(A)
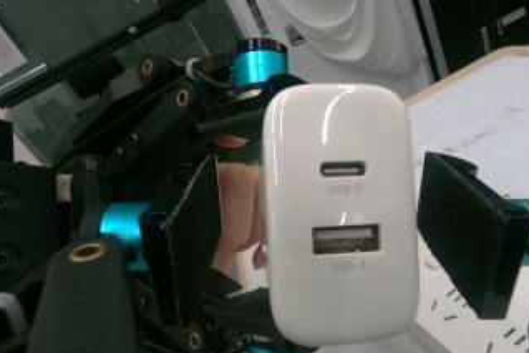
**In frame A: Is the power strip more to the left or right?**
right

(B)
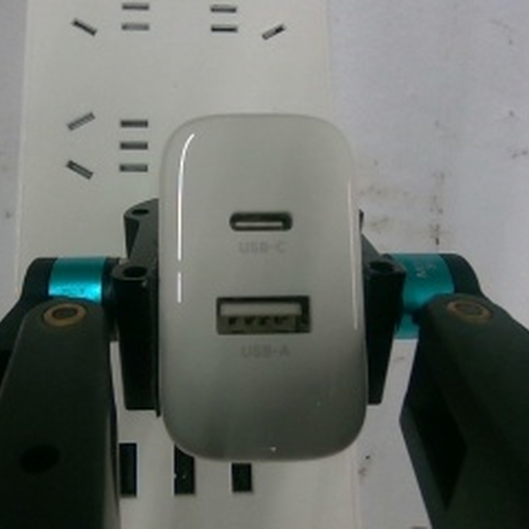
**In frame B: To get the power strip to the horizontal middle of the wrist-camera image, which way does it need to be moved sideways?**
right

